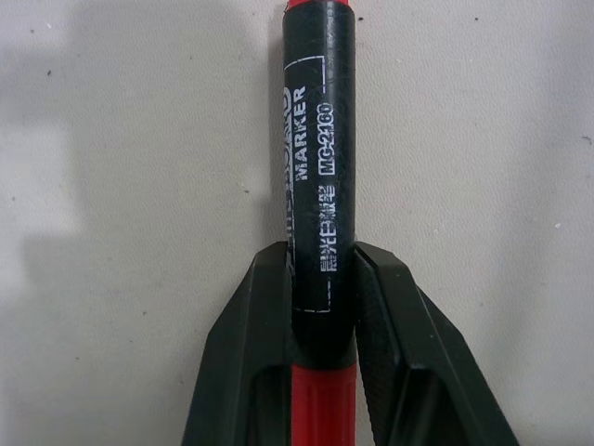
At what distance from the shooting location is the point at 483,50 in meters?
0.098

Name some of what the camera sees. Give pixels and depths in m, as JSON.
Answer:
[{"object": "red marker", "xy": [316, 167], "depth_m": 0.084}]

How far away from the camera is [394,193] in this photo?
0.103m

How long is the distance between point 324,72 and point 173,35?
4.9 centimetres

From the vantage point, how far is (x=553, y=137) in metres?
0.099

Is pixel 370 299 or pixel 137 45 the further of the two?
pixel 137 45

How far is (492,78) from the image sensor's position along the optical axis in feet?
0.325

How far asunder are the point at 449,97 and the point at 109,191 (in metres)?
0.100

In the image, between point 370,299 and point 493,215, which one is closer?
point 370,299

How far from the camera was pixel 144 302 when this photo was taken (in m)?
0.107

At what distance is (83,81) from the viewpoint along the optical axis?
0.341ft

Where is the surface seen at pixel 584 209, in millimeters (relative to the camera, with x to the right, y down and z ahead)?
(79, -4, 100)

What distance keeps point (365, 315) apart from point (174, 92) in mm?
78

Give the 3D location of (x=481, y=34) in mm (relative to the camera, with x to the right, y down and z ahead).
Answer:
(50, -51, 98)

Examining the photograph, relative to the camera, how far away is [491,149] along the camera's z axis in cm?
10.1

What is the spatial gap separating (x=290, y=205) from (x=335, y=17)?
0.144ft

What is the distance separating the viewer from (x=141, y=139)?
0.104 meters
